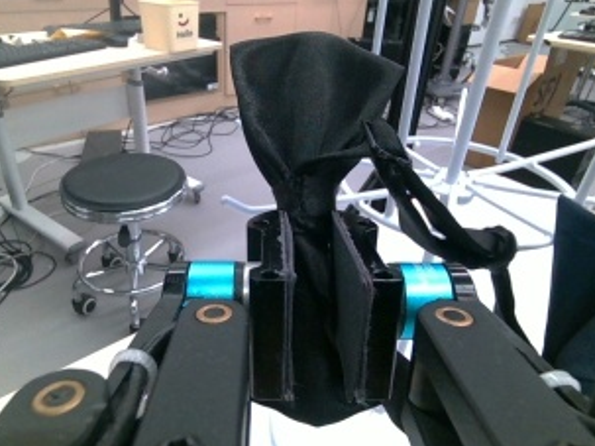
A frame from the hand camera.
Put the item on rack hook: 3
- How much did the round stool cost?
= I can't tell the stool's price from the photo.
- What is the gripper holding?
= A piece of black fabric
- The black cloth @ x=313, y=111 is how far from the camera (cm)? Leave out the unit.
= 9.5
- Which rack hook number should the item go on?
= The item should go on rack hook 3.
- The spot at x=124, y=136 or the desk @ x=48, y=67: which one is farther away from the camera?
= spot at x=124, y=136
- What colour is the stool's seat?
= Black
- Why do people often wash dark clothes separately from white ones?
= Dark dye can run in the wash and stain the white clothes.
